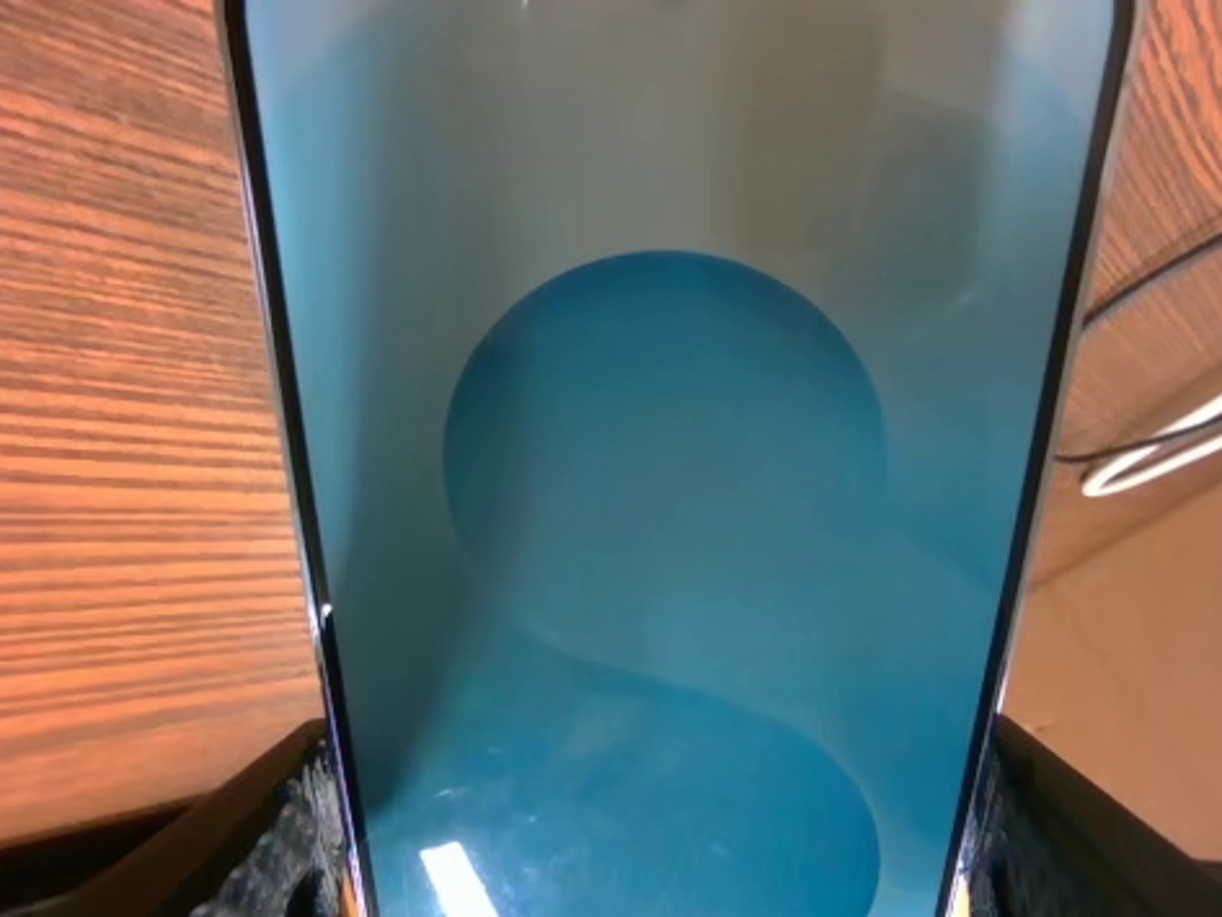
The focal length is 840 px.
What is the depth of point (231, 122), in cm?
9.5
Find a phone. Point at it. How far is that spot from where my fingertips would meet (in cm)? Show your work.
Where the fingertips would meet: pixel (647, 763), depth ~ 9.5 cm
Phone: pixel (673, 233), depth ~ 7.1 cm
Ahead = object depth - fingertip depth = 7.1 - 9.5 = -2.4 cm
Right of the fingertips ~ 0.2 cm
Down from the fingertips ~ -5.4 cm
Straight-line distance = sqrt(ahead**2 + right**2 + down**2) = sqrt((-2.4)**2 + 0.2**2 + (-5.4)**2) = 5.9 cm
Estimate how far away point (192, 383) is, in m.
0.126
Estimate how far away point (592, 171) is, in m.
0.069
